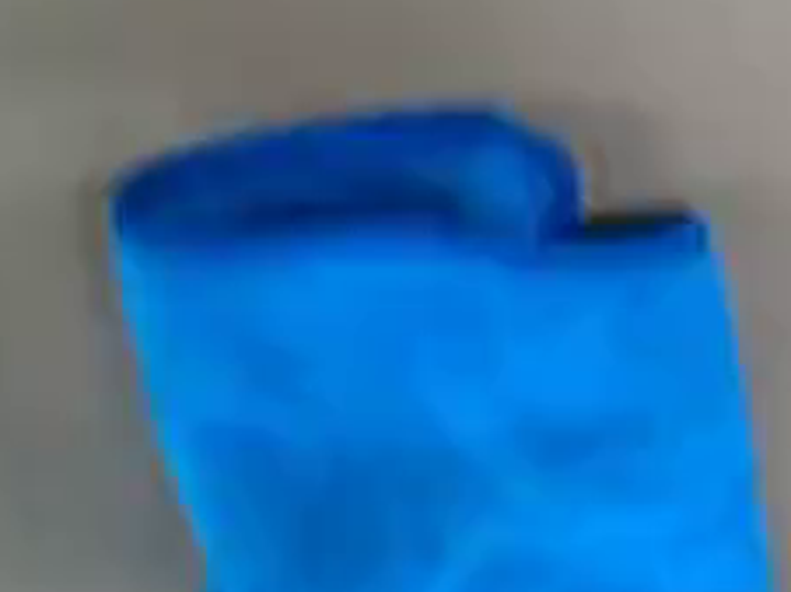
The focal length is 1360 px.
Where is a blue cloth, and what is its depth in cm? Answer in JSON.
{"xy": [449, 408], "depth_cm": 24.0}
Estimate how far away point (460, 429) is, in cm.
24.2
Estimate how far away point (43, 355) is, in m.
0.27
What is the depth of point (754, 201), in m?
0.26
